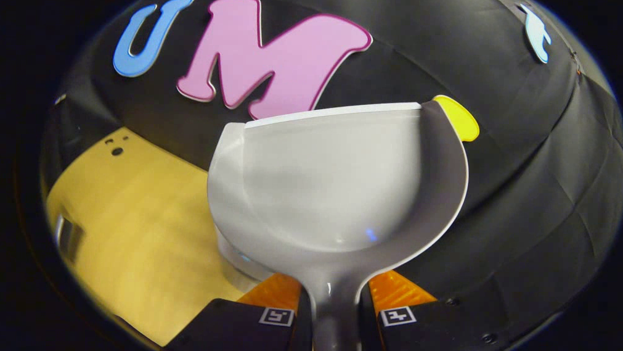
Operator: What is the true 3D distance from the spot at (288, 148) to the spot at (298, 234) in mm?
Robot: 87
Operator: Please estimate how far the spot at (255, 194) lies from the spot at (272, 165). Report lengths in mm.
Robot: 35
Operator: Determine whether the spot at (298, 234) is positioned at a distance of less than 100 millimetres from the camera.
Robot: Nope
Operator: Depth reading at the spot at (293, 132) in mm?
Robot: 183
